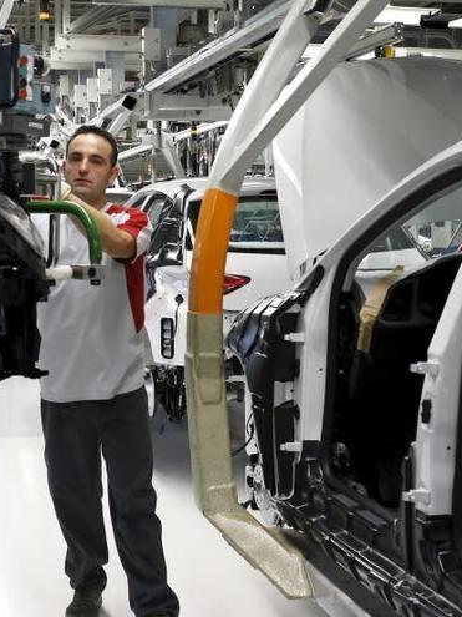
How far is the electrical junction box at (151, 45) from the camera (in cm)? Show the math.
Endpoints: (151, 26), (152, 60)
Actual size ~ 27.5 cm
Apparent size = sqrt((152 - 151)**2 + (60 - 26)**2) = 34 px
Focal length ~ 990 px
Distance = focal length * actual size / apparent size = 990 * 27.5 / 34 = 800.7 cm
